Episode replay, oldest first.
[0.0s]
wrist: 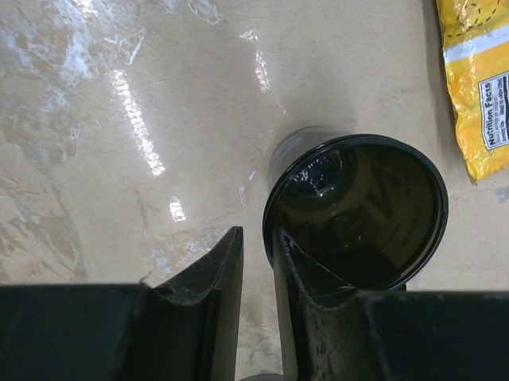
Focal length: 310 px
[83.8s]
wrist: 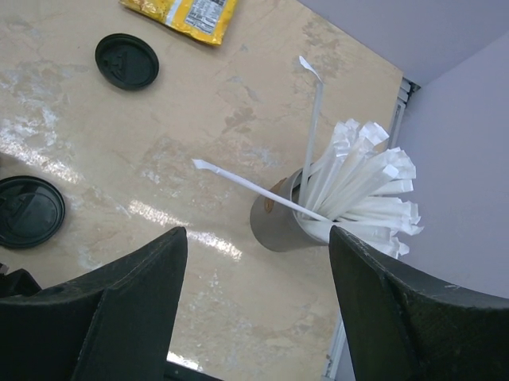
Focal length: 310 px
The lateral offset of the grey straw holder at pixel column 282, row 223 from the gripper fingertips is 1.1 inches to the right.
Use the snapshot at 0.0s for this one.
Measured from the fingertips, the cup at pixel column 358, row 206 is 3.9 inches away.
